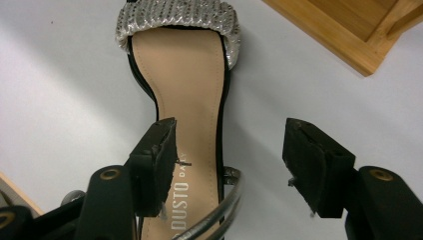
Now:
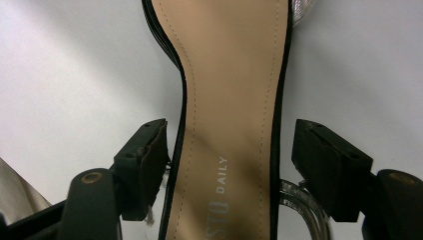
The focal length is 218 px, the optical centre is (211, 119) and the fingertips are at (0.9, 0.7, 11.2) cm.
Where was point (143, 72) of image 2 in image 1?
[128, 106]
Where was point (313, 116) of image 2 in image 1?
[254, 129]
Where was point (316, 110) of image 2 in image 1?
[256, 125]
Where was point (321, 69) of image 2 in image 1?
[255, 96]
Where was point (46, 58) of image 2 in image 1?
[57, 101]
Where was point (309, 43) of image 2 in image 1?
[245, 80]
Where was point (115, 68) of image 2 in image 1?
[108, 105]
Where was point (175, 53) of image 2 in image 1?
[149, 88]
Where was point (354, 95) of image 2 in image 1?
[281, 113]
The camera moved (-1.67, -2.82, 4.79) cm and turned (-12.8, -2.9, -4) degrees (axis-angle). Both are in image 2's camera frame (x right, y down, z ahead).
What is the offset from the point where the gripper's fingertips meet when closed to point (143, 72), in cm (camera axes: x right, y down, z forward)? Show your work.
Same point in image 1: (128, 106)
Lens distortion: small
With the camera's turn undone = (128, 106) rotated by (12.8, 2.9, 4) degrees = (140, 51)
Shift in y = 51 − 72 = -21 px
Pixels from centre = 51 − 119 = -68 px
Depth = (focal length × move down − pixels from centre × move ahead) / shift = (218 × (-2.82) − (-68) × 4.79) / (-21) = (-614.76 − (-325.72)) / (-21) = -289.04 / (-21) = 13.8 cm
Right of the camera = (x − centre x) × depth / focal length = (143 − 211) × 13.8 / 218 = -4.3 cm
Down from the camera = (y − centre y) × depth / focal length = (72 − 119) × 13.8 / 218 = -3.0 cm
Offset = (right, down, depth) − fingertips = (-4.3, -3.0, 13.8) − (0.9, 0.7, 11.2) = (-5.2, -3.7, 2.6) cm
Between the fingers? no
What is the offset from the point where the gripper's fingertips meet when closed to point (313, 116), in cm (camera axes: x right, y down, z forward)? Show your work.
Same point in image 1: (254, 129)
Lens distortion: small
With the camera's turn undone = (254, 129) rotated by (12.8, 2.9, 4) degrees = (267, 83)
Shift in x = 267 − 313 = -46 px
Pixels from centre = 267 − 211 = 56 px
Depth = (focal length × move right − pixels from centre × move ahead) / shift = (218 × (-1.67) − 56 × 4.79) / (-46) = (-364.06 − 268.24) / (-46) = -632.3 / (-46) = 13.7 cm
Right of the camera = (x − centre x) × depth / focal length = (313 − 211) × 13.7 / 218 = 6.4 cm
Down from the camera = (y − centre y) × depth / focal length = (116 − 119) × 13.7 / 218 = -0.2 cm
Offset = (right, down, depth) − fingertips = (6.4, -0.2, 13.7) − (0.9, 0.7, 11.2) = (5.5, -0.9, 2.5) cm
Between the fingers? no
